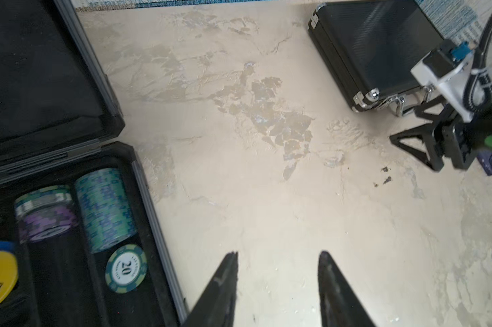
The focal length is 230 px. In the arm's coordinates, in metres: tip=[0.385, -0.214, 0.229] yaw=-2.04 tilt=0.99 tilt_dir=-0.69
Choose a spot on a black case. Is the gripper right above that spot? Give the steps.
Black case: at (379, 41)
Spot straight below the gripper: (225, 259)
Gap right in the image ≈ 0.248 m
Gap up in the image ≈ 0.349 m
Image right, in the arm's axes = (cos(yaw), sin(yaw)) = (cos(-2.04), sin(-2.04)) = (-0.452, -0.892)
Image up, in the arm's axes = (-sin(yaw), cos(yaw)) = (0.892, -0.452)
Move = gap right × image right + gap up × image up = 0.248 × (-0.452, -0.892) + 0.349 × (0.892, -0.452) = (0.199, -0.379) m
Goal = tip + move = (0.385, -0.214) + (0.199, -0.379) = (0.584, -0.593) m
Length of the move = √(0.199² + (-0.379)²) = 0.428 m
Lined up (within 0.02 m)? 0.428 ≥ 0.02, so no
